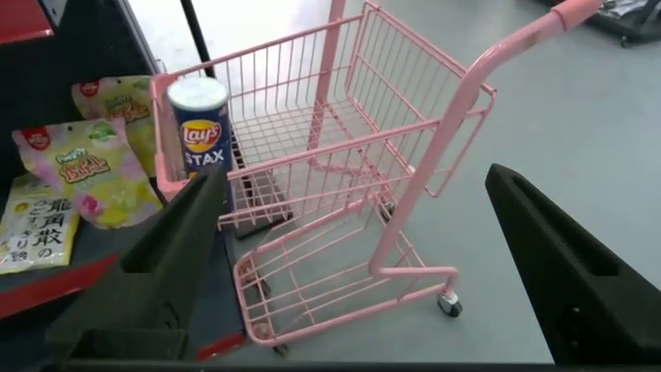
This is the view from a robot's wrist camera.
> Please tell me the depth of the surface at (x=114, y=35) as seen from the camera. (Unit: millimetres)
The surface at (x=114, y=35) sits about 625 mm away.
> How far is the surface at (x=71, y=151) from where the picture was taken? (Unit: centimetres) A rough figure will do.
Maybe 55 cm.
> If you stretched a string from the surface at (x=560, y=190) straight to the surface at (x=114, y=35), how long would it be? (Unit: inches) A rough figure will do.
Roughly 63 in.
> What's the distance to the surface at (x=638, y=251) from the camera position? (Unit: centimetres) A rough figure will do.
124 cm, roughly.
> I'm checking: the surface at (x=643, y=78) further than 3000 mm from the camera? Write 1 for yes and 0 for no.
0
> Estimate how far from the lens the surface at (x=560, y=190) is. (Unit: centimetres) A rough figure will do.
The camera is 142 cm from the surface at (x=560, y=190).
